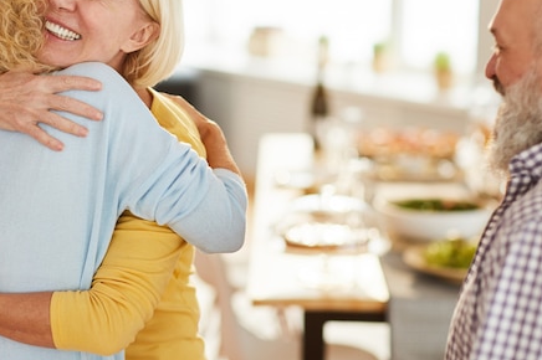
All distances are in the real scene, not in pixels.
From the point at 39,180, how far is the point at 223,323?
1.53m

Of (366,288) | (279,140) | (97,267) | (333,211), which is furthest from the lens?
(279,140)

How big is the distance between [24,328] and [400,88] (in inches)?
188

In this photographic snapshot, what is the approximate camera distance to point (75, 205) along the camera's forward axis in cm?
135

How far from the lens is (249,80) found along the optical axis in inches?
259

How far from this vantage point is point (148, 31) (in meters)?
1.58

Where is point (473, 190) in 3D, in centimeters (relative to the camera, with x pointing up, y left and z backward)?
(-4, -68, -339)

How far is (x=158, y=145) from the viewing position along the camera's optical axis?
1388mm

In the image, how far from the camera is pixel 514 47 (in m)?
1.39

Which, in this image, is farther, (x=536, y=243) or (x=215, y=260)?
(x=215, y=260)

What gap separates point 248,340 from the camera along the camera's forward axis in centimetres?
289

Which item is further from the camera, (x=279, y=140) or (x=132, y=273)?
(x=279, y=140)

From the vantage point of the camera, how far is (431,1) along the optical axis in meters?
6.31

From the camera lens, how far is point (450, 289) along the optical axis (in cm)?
247

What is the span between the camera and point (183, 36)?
64.3 inches

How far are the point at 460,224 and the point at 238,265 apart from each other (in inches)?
49.2

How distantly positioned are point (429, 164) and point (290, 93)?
8.90ft

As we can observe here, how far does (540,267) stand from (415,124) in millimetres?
4589

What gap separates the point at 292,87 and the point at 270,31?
2.16ft

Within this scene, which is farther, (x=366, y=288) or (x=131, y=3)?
(x=366, y=288)

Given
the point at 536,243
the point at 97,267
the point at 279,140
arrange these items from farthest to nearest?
1. the point at 279,140
2. the point at 97,267
3. the point at 536,243

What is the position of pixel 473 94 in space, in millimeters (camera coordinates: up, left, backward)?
(449, -1064, -5256)

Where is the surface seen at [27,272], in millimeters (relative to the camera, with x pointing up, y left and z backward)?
(-128, 337, -1367)
